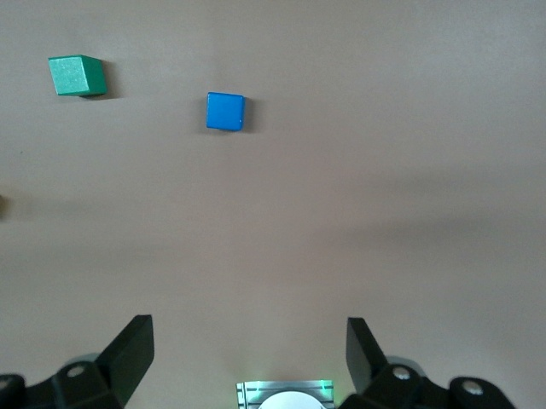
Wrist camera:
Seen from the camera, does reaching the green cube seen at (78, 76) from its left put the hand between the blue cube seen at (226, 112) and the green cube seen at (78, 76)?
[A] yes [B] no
[B]
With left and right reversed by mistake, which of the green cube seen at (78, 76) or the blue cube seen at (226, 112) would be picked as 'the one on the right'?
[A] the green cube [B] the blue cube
[A]
